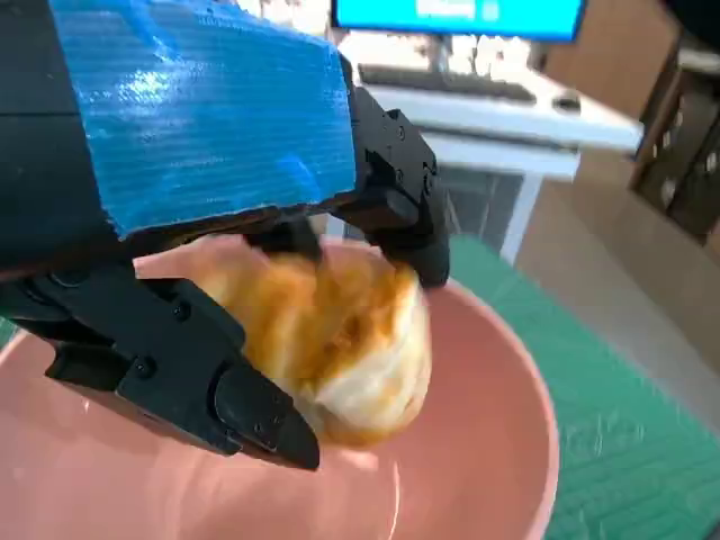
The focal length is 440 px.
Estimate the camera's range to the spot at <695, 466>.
10.0 inches.
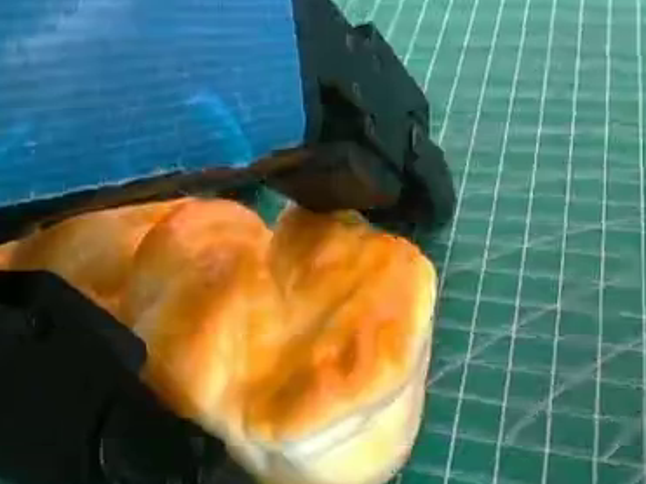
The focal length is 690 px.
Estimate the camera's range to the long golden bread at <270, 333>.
5.1 inches.
